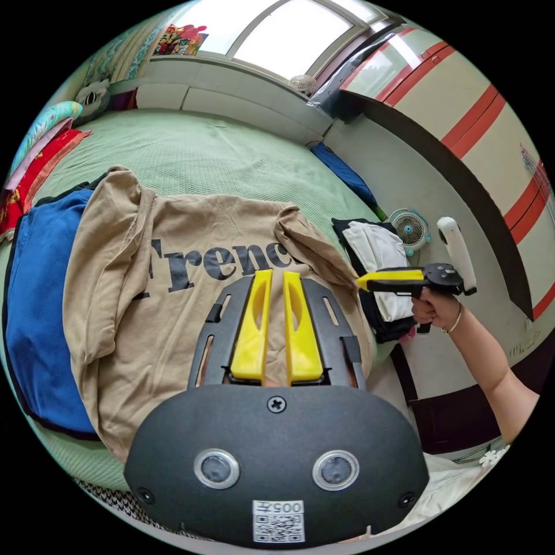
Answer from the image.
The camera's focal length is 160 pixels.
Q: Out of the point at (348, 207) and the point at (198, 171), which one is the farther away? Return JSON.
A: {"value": "point at (348, 207)"}
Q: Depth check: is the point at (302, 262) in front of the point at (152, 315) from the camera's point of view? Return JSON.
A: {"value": false}
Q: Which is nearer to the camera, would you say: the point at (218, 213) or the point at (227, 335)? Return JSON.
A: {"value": "point at (227, 335)"}
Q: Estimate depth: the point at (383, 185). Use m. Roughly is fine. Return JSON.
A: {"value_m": 1.02}
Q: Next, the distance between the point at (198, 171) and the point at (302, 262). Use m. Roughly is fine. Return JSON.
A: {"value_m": 0.37}
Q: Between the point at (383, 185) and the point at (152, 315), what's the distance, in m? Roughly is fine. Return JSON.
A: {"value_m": 1.54}
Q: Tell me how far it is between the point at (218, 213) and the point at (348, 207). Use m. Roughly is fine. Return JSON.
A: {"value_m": 0.69}
